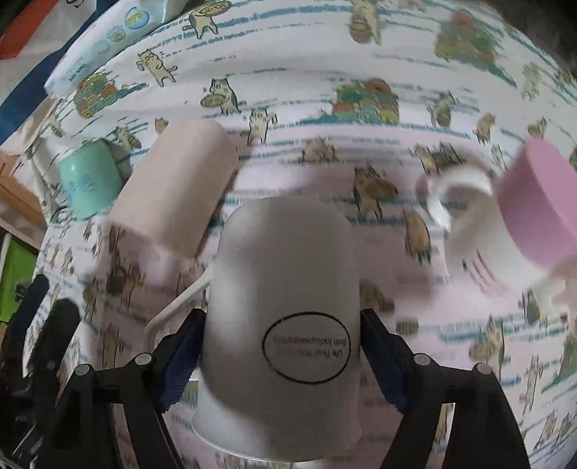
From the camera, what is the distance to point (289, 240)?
10.0 centimetres

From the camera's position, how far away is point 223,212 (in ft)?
0.655

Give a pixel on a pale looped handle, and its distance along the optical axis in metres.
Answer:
(441, 210), 0.154 metres

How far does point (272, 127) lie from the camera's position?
0.780 feet

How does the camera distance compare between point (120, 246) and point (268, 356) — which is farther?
point (120, 246)

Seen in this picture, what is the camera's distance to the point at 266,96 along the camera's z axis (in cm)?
21.3

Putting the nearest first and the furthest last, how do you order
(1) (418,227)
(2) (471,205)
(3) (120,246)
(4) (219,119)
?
(2) (471,205) → (1) (418,227) → (3) (120,246) → (4) (219,119)

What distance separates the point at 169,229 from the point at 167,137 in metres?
0.079

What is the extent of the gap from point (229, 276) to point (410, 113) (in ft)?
0.806

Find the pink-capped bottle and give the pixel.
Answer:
(539, 205)

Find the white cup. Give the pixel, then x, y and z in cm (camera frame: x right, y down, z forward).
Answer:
(286, 316), at (0.0, 3.1, 8.4)

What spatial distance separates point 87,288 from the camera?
7.87 inches

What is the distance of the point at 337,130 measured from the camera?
220mm

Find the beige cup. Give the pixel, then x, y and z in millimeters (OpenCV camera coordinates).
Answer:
(175, 190), at (-76, -31, 145)

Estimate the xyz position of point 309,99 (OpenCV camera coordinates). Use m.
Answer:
(0.022, -0.141, 0.216)

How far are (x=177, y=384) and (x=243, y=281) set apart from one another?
1.97 inches

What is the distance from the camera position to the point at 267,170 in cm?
21.0

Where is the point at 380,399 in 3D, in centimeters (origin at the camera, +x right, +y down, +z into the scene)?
(6.1, 10.6, 11.7)

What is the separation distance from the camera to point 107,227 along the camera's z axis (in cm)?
21.2

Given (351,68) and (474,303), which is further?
(351,68)

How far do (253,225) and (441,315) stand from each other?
0.460 feet
